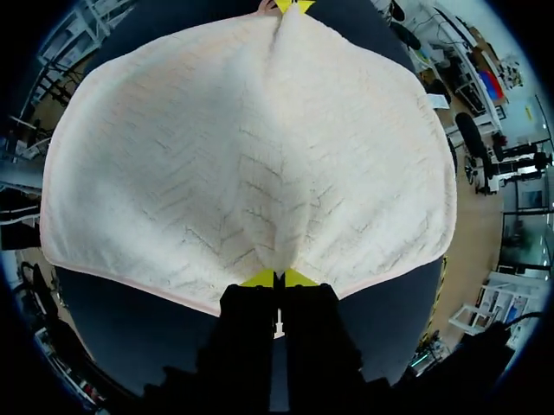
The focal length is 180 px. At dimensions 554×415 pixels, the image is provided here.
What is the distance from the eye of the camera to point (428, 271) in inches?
7.94

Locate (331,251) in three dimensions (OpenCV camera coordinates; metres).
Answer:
(0.047, 0.043, 0.162)

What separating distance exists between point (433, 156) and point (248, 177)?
0.879ft

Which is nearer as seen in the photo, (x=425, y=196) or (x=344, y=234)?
(x=344, y=234)

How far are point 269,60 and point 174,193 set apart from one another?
17.8 centimetres

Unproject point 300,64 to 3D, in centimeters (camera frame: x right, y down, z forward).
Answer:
(2.4, -16.9, 17.1)

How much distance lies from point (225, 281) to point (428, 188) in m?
0.28

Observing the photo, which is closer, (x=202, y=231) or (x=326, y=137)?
(x=202, y=231)

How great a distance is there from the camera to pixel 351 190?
0.17 metres

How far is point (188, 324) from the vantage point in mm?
153

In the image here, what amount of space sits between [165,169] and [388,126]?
253 millimetres

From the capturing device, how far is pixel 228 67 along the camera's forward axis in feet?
0.50

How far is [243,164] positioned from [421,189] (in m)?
0.23

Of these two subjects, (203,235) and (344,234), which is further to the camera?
(344,234)

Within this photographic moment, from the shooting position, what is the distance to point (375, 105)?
183mm

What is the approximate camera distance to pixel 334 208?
0.16 meters

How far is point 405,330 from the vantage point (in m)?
0.20

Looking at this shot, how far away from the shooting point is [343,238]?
165 mm

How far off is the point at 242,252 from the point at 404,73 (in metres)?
0.37

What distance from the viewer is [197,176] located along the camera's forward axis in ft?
0.47

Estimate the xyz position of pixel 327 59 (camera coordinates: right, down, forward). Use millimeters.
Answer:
(61, -193, 178)
